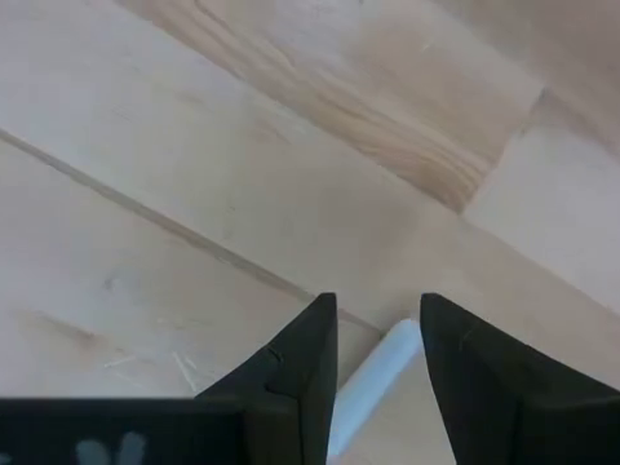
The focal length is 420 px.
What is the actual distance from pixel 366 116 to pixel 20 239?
0.103 meters

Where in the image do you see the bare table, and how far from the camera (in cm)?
[184, 154], 11.8 cm

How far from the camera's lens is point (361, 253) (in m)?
0.125

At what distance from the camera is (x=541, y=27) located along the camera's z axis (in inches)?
4.37

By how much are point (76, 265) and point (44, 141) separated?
0.035 m

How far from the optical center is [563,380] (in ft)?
0.194

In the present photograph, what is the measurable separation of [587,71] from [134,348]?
0.156m

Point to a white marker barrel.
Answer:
[370, 375]

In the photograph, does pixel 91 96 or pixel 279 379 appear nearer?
pixel 279 379

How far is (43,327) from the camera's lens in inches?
5.09

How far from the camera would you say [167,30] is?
111 millimetres

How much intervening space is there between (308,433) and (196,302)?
0.074m

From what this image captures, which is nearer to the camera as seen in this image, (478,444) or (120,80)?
(478,444)

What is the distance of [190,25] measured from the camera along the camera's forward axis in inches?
4.36

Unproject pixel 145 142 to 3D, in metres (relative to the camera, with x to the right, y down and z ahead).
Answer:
(-0.045, -0.024, 0.117)

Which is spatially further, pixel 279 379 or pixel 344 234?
pixel 344 234

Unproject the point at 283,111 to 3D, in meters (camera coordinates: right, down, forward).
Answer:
(-0.007, -0.033, 0.116)

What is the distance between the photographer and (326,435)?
8.2cm

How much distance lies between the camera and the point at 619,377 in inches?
5.39
